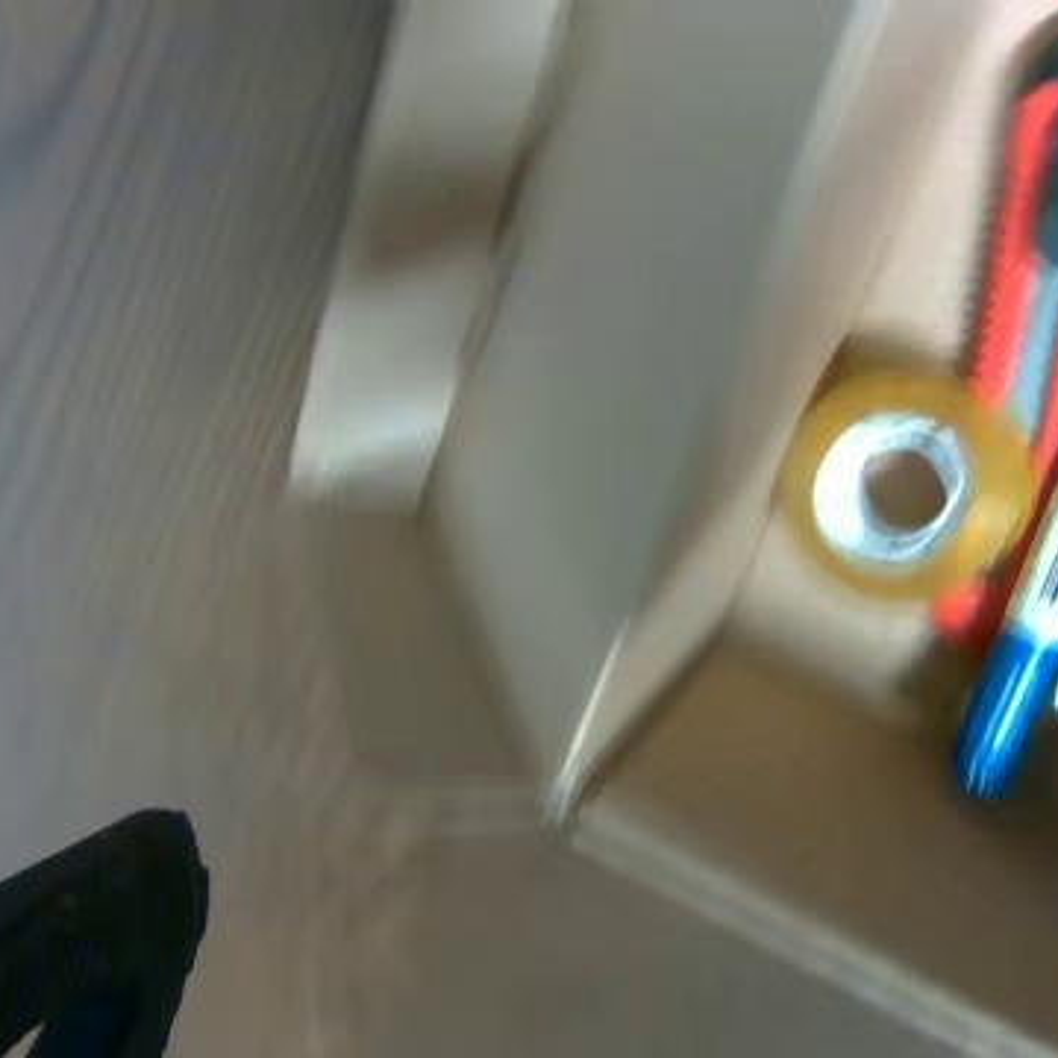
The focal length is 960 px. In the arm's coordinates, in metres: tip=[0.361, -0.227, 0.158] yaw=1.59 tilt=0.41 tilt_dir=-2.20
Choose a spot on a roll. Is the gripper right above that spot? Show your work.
Roll: pixel (906, 483)
Going straight down, the gripper lands at: (832, 552)
Offset right in the image ≈ 0.015 m
Offset up in the image ≈ 0.017 m
Image right, in the arm's axes = (cos(yaw), sin(yaw)) = (cos(1.59), sin(1.59)) = (-0.019, 1.000)
Image up, in the arm's axes = (-sin(yaw), cos(yaw)) = (-1.000, -0.019)
Move = offset right × image right + offset up × image up = 0.015 × (-0.019, 1.000) + 0.017 × (-1.000, -0.019) = (-0.017, 0.015) m
New position = tip + move = (0.361, -0.227) + (-0.017, 0.015) = (0.344, -0.212) m
Length of the move = √((-0.017)² + 0.015²) = 0.023 m
Lined up (within 0.02 m)? 0.023 ≥ 0.02, so no
